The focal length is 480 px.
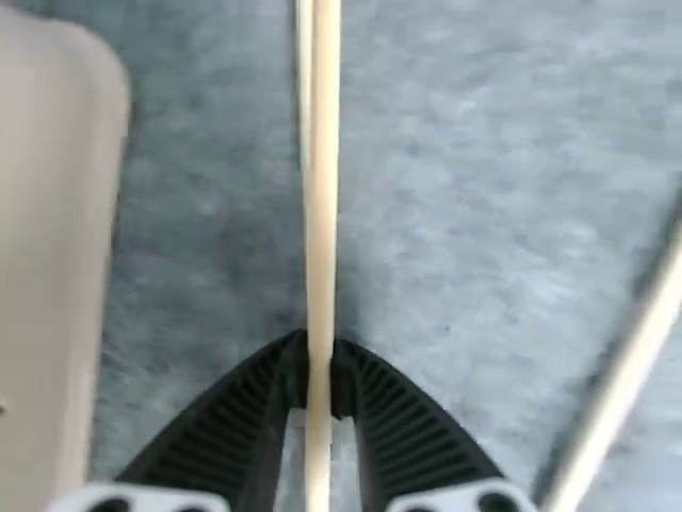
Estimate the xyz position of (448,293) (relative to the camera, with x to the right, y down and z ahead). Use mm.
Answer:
(24, 9, 121)

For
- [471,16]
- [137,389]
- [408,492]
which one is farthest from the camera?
[137,389]

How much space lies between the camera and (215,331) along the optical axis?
0.129 meters

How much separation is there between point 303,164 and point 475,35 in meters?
0.051

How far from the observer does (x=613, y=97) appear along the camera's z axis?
114mm

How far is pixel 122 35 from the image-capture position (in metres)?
0.125

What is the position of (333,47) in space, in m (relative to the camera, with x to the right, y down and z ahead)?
(-0.005, -0.046, 0.106)

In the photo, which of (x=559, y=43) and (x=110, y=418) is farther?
(x=110, y=418)

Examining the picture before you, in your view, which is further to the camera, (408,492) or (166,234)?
(166,234)

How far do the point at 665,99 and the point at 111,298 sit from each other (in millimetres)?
149

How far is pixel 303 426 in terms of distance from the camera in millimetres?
128

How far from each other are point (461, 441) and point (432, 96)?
77 millimetres

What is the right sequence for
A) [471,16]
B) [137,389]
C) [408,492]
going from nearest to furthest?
[408,492]
[471,16]
[137,389]

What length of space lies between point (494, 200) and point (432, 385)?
0.050 metres

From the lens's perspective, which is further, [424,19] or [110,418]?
[110,418]

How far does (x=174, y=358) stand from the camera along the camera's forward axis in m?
0.131

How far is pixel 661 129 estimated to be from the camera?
4.45 inches

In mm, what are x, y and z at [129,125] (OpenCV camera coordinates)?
(-60, -35, 128)

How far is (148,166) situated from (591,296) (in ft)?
0.386

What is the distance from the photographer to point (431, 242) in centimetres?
11.9

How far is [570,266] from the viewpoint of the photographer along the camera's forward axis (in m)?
0.117

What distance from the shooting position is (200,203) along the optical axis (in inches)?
5.01

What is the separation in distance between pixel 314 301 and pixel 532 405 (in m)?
0.060
